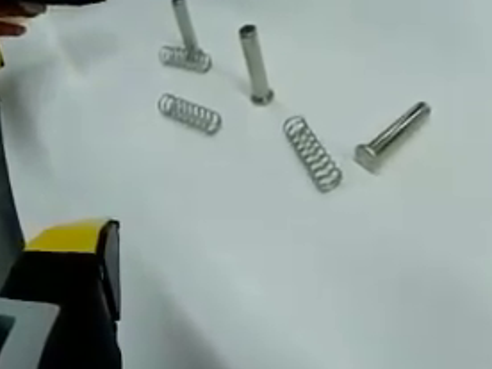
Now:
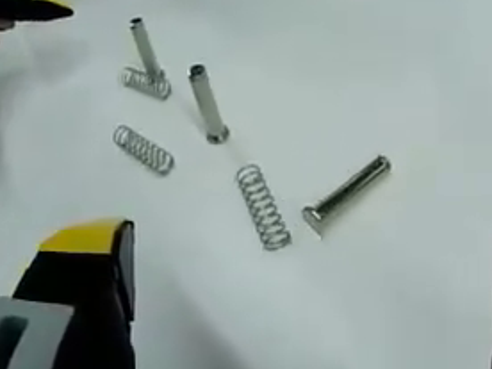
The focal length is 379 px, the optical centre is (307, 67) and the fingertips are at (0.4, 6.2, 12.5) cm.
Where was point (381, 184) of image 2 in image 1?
[424, 126]
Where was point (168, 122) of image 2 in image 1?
[211, 89]
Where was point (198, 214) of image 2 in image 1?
[248, 165]
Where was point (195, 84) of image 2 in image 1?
[245, 42]
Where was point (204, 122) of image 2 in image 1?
[249, 83]
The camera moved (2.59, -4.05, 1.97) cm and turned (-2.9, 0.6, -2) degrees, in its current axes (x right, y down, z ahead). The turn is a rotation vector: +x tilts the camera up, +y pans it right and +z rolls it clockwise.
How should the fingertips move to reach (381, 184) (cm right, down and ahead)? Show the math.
In image 1: (424, 126)
Lens distortion: small
Without the rotation = (424, 126) rotated by (2.9, -0.6, 2) degrees = (417, 110)
Disparity in y = 110 − 184 = -74 px
Pixels from centre = 110 − 67 = 43 px
Depth = (focal length × move down − pixels from centre × move ahead) / disparity = (379 × (-4.05) − 43 × 1.97) / (-74) = (-1534.95 − 84.71) / (-74) = -1619.66 / (-74) = 21.9 cm
Right of the camera ≈ 4.5 cm
Down from the camera ≈ 7.1 cm
Offset = (right, down, depth) − fingertips = (4.5, 7.1, 21.9) − (0.4, 6.2, 12.5) = (4.1, 0.9, 9.4) cm
Between the fingers? no
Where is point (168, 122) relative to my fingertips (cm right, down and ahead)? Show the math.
In image 1: (211, 89)
Lens distortion: small
Without the rotation = (211, 89) rotated by (2.9, -0.6, 2) degrees = (207, 66)
Disparity in y = 66 − 122 = -56 px
Pixels from centre = 66 − 67 = -1 px
Depth = (focal length × move down − pixels from centre × move ahead) / disparity = (379 × (-4.05) − (-1) × 1.97) / (-56) = (-1534.95 − (-1.97)) / (-56) = -1532.98 / (-56) = 27.4 cm
Right of the camera ≈ -10.6 cm
Down from the camera ≈ 4.2 cm
Offset = (right, down, depth) − fingertips = (-10.6, 4.2, 27.4) − (0.4, 6.2, 12.5) = (-11.0, -2.0, 14.9) cm
Between the fingers? no
